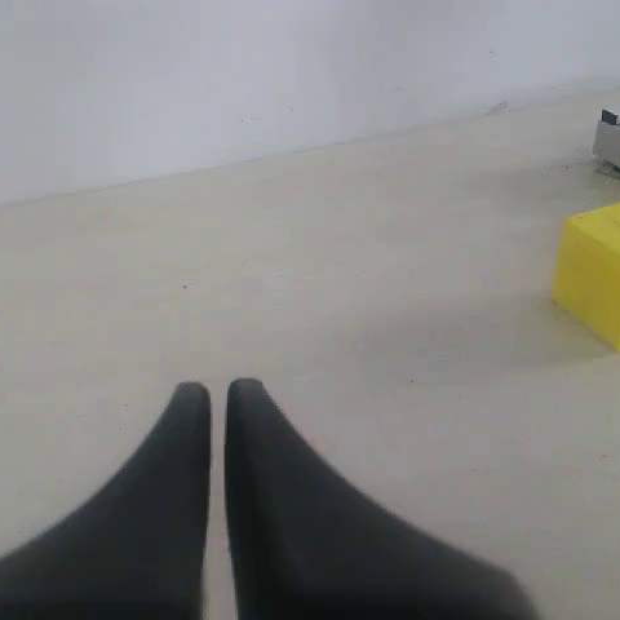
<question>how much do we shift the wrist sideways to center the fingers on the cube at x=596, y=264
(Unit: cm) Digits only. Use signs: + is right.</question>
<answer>21.3</answer>
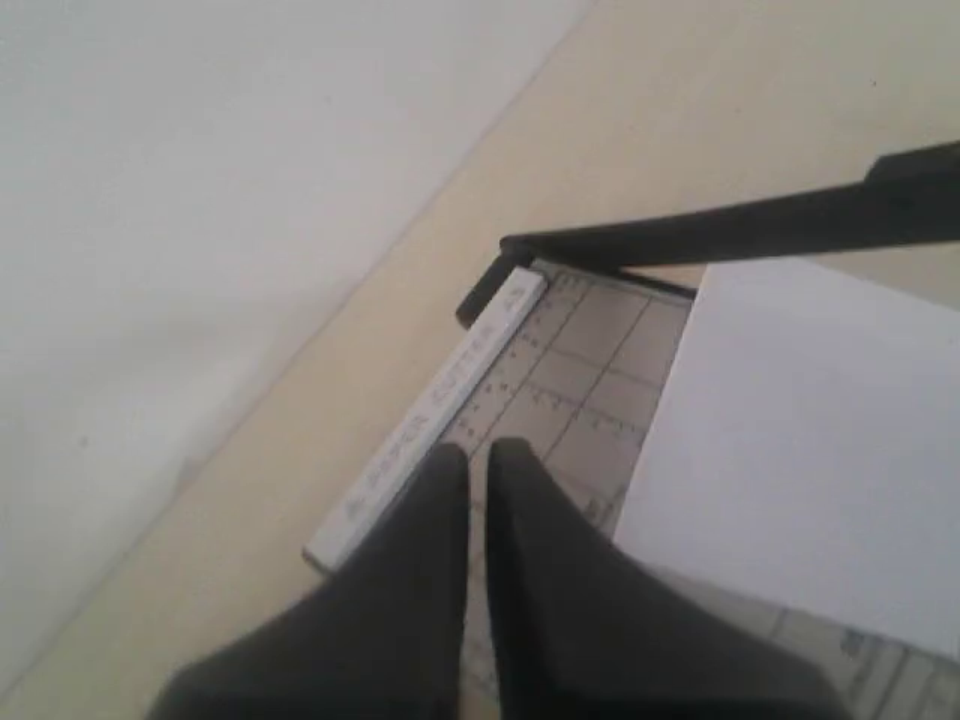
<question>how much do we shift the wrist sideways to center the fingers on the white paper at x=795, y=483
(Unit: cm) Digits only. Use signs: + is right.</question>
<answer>10.7</answer>
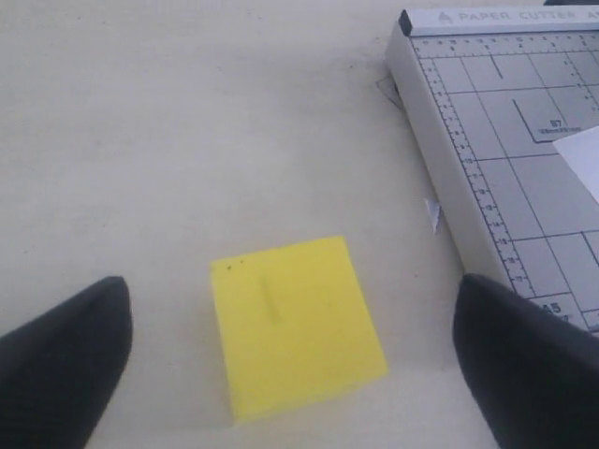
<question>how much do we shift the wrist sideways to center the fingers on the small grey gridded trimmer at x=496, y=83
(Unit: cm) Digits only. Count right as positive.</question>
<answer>12.7</answer>
